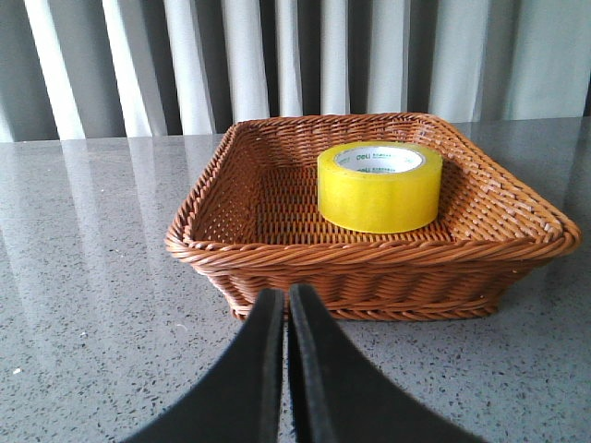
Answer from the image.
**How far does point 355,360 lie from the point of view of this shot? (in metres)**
0.076 metres

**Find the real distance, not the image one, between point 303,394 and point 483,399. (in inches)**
7.8 inches

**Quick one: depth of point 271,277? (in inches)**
10.3 inches

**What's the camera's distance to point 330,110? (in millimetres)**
768 millimetres

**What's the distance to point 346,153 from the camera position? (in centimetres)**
43.2 centimetres

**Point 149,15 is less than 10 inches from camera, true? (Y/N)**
N

